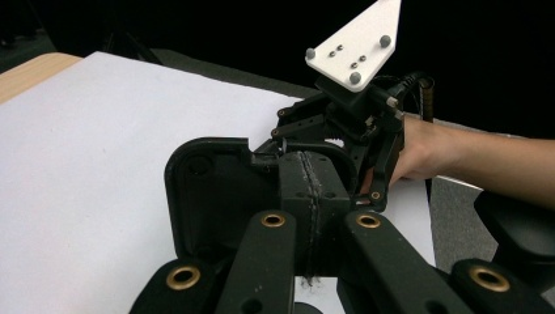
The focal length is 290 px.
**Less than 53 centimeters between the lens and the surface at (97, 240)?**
yes

